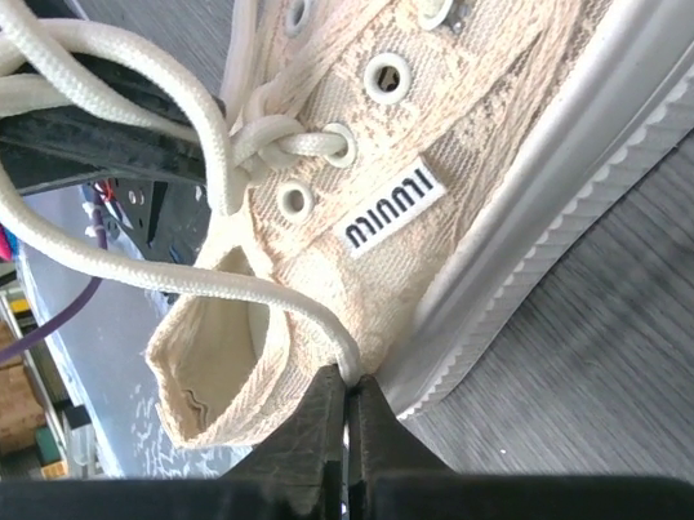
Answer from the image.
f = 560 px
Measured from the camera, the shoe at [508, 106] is 95 millimetres away.
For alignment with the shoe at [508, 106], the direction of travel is right.
